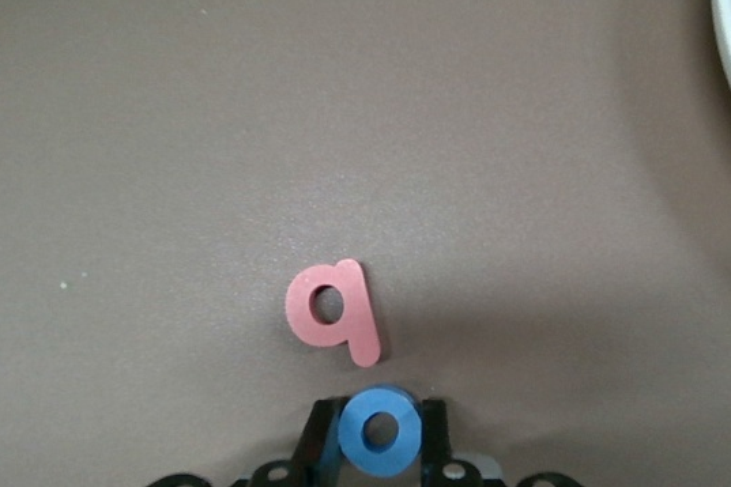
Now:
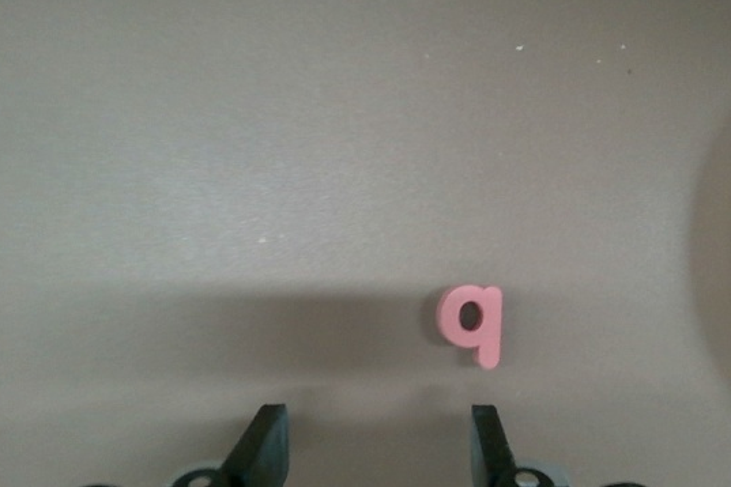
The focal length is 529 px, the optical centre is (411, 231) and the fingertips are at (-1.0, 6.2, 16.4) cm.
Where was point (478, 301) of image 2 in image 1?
[331, 283]
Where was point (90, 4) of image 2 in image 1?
out of view
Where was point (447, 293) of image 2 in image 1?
[290, 283]
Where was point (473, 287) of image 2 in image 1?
[319, 267]
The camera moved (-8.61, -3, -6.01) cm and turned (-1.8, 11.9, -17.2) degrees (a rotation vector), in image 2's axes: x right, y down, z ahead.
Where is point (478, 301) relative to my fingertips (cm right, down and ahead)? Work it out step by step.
In image 1: (331, 283)
Lens distortion: small
With the camera's turn undone = (331, 283) rotated by (1.8, -11.9, 17.2) degrees = (205, 225)
Parallax in x = 205 - 478 = -273 px
Pixels from centre = 205 - 411 = -206 px
Depth = (focal length × move right - pixels from centre × move ahead) / parallax = (529 × (-8.61) - (-206) × (-6.01)) / (-273) = (-4554.69 - 1238.06) / (-273) = -5792.75 / (-273) = 21.2 cm
Right of the camera = (x - centre x) × depth / focal length = (478 - 411) × 21.2 / 529 = 2.7 cm
Down from the camera = (y - centre y) × depth / focal length = (301 - 231) × 21.2 / 529 = 2.8 cm
Offset = (right, down, depth) - fingertips = (2.7, 2.8, 21.2) - (-1.0, 6.2, 16.4) = (3.7, -3.4, 4.8) cm
If I closed now, would that point be between the fingertips? no
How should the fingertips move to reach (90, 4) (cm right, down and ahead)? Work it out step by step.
In image 1: out of view, so can't triangulate
Estimated depth ≈ 19.3 cm
Right of the camera = (x - centre x) × depth / focal length = (90 - 411) × 19.3 / 529 = -11.7 cm
Down from the camera = (y - centre y) × depth / focal length = (4 - 231) × 19.3 / 529 = -8.3 cm
Offset = (right, down, depth) - fingertips = (-11.7, -8.3, 19.3) - (-1.0, 6.2, 16.4) = (-10.7, -14.5, 2.9) cm
If I closed now, would that point be between the fingertips? no
